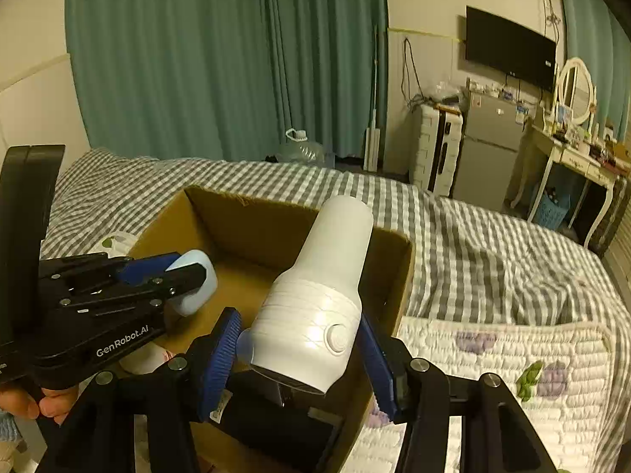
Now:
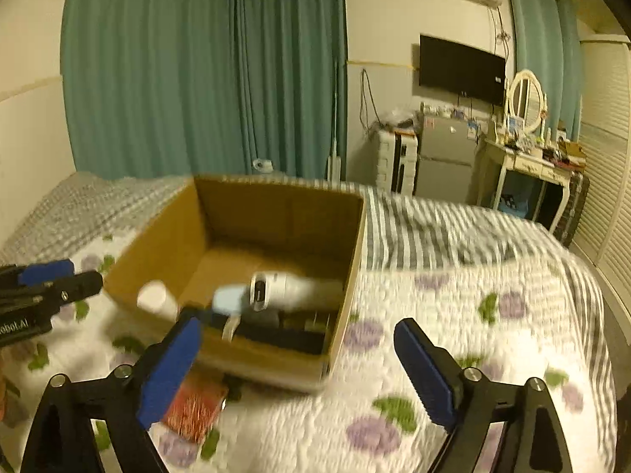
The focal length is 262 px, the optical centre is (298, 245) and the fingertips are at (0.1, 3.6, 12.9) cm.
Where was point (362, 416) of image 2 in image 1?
out of view
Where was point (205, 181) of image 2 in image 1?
[200, 191]
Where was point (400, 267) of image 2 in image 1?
[442, 315]
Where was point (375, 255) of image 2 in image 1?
[414, 291]
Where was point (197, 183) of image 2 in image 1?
[189, 195]
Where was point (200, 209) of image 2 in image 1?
[196, 222]
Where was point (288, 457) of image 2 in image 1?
out of view
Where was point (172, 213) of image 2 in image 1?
[167, 223]
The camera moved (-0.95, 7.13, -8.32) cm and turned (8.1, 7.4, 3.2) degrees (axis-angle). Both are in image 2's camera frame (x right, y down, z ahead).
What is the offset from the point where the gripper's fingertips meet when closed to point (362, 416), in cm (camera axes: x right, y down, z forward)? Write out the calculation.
Same point in image 1: out of view, so can't triangulate
Depth by eye ≈ 19.2 cm
Right of the camera ≈ 5.7 cm
Down from the camera ≈ 15.2 cm
Offset = (right, down, depth) - fingertips = (5.7, 15.2, 19.2) - (0.1, 3.6, 12.9) = (5.6, 11.6, 6.3) cm
If I closed now, would that point be between the fingertips? no
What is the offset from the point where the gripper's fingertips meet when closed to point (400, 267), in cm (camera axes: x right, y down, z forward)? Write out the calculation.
Same point in image 1: (442, 315)
Lens distortion: too large to triangulate
Depth by eye ≈ 33.0 cm
Right of the camera ≈ 13.6 cm
Down from the camera ≈ 2.9 cm
Offset = (right, down, depth) - fingertips = (13.6, 2.9, 33.0) - (0.1, 3.6, 12.9) = (13.5, -0.7, 20.1) cm
If I closed now, would that point be between the fingertips? no
